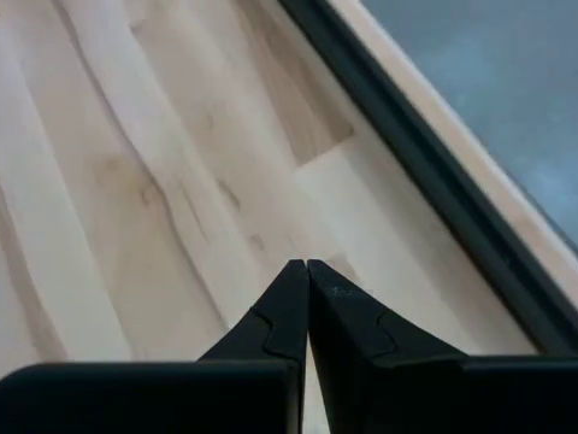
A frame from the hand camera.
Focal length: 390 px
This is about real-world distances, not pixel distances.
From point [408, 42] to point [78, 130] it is one thousand one hundred thirty-one millimetres.
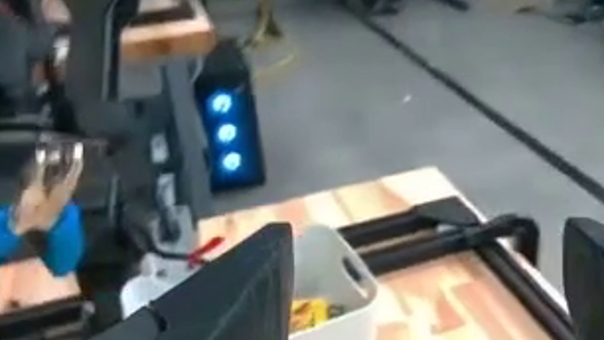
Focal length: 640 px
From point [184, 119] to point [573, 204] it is one thousand three hundred sixty-eight millimetres.
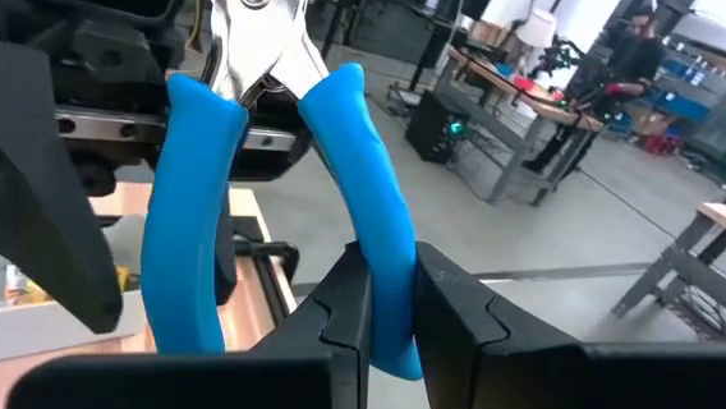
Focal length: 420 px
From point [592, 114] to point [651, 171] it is two thousand nine hundred ninety-four millimetres.
